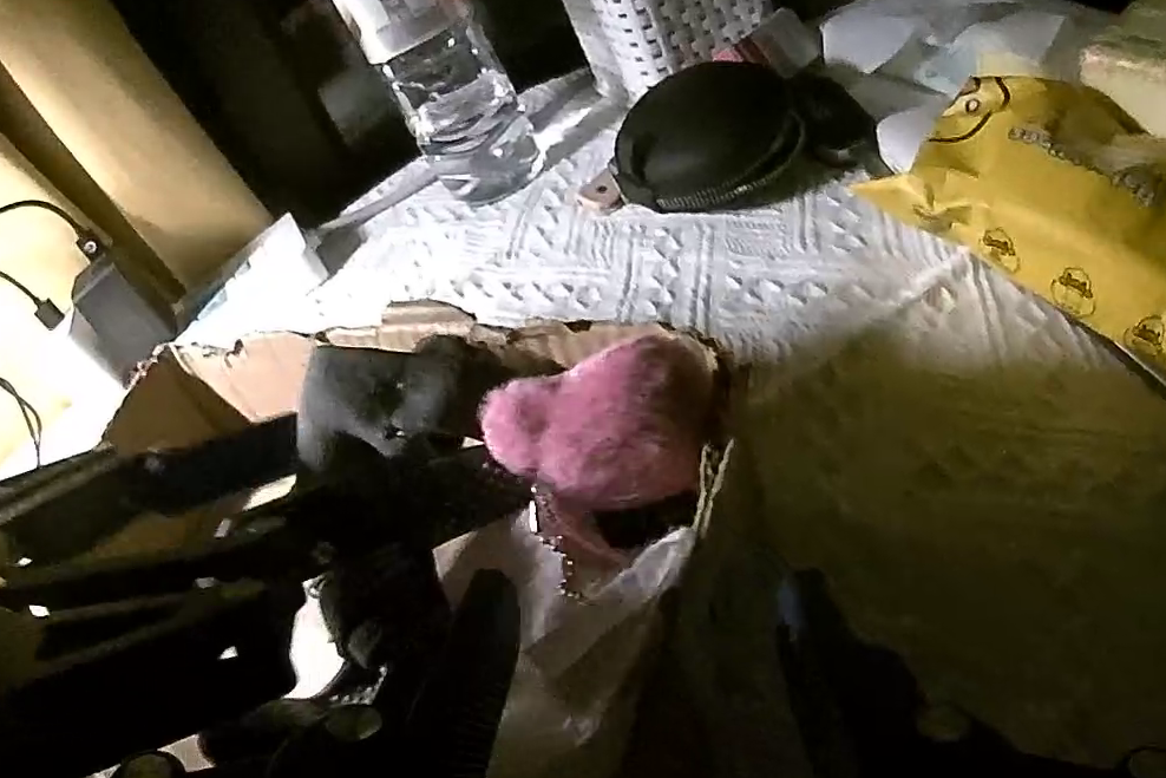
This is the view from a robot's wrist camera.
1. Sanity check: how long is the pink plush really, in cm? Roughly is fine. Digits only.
5
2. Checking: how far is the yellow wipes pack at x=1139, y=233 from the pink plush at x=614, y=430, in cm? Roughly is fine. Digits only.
17
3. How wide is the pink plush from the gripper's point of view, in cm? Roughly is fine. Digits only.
3
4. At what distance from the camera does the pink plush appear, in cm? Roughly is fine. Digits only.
16
